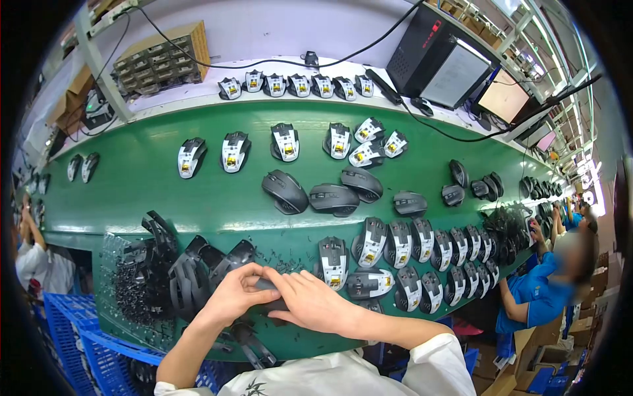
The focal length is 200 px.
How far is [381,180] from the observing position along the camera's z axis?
542mm

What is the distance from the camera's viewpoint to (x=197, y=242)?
1.224 feet

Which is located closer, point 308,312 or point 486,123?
point 308,312

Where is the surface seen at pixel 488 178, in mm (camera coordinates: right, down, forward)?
(712, -121, 639)

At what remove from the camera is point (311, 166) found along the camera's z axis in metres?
0.510

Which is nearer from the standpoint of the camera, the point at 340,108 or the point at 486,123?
the point at 340,108

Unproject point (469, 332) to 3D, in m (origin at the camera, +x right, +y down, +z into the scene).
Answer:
(0.898, 0.758, 0.793)

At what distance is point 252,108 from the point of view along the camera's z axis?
54.6 centimetres

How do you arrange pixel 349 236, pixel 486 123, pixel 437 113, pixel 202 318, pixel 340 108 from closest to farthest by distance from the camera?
pixel 202 318 < pixel 349 236 < pixel 340 108 < pixel 437 113 < pixel 486 123

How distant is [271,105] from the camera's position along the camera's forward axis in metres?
0.564

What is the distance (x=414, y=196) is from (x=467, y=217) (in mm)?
261

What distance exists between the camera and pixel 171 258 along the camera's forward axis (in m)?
0.335

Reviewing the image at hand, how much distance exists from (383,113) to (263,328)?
721 millimetres

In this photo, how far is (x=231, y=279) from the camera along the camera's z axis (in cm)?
27.8

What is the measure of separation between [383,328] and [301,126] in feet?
1.742

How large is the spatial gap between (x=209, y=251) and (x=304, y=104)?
0.516m

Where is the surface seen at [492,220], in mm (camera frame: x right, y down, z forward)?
(657, 54, 566)

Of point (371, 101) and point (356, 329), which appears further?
point (371, 101)

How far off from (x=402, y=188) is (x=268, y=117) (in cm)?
44.3

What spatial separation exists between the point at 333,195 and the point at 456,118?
0.788m

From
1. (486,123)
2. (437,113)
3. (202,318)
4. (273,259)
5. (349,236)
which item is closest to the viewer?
(202,318)

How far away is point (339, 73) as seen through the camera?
2.084 ft

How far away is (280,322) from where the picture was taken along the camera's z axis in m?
0.367
